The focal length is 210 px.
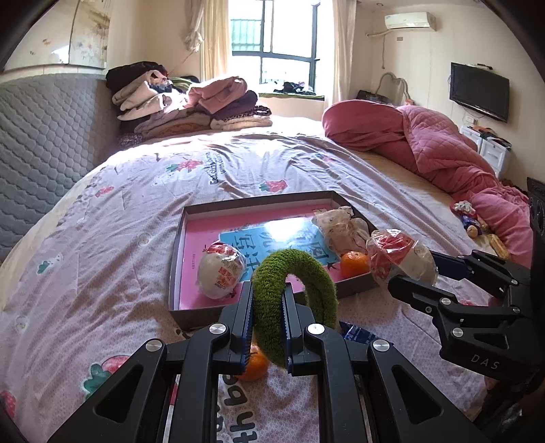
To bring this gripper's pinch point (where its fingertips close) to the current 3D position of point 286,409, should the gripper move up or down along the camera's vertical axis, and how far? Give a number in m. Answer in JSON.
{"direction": "down", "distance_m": 0.122}

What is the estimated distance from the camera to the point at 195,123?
1.08 m

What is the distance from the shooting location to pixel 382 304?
227 millimetres

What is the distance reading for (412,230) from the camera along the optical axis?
0.35m

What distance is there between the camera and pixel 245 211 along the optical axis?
0.39m

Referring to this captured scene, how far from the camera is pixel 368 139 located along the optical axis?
765 millimetres

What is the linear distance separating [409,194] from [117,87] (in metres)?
1.63

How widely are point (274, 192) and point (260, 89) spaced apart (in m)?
2.84

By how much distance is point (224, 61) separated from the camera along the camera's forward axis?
6.015 feet

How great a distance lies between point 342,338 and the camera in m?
0.07

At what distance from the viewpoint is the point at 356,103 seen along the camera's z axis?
0.75m

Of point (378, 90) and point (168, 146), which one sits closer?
point (168, 146)

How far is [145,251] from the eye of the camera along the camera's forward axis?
29.5 centimetres

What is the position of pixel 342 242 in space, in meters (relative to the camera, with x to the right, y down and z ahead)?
(0.106, 0.013, 0.292)

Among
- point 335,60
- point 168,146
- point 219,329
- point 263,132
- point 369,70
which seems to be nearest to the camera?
point 219,329

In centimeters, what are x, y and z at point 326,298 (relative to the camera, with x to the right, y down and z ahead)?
(3.9, 4.5, 13.6)

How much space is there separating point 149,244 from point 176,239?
7.1cm

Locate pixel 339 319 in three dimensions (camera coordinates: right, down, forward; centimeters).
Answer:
(7.8, 9.6, 21.3)

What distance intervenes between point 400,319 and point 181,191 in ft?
1.61

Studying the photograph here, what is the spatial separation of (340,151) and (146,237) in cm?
66.4

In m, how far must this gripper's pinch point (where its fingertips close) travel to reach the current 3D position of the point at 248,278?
0.14

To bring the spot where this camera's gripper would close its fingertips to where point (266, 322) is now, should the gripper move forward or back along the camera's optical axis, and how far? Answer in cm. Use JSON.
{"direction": "back", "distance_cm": 3.0}

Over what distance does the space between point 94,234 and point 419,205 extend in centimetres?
75.4

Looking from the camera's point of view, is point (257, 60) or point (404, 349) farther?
point (257, 60)

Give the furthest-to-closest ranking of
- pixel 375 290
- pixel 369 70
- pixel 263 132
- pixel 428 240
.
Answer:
pixel 369 70 > pixel 263 132 > pixel 428 240 > pixel 375 290

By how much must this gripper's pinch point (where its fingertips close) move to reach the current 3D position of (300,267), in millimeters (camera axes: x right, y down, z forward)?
(20, -14, 0)

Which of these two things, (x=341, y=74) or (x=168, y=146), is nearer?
(x=168, y=146)
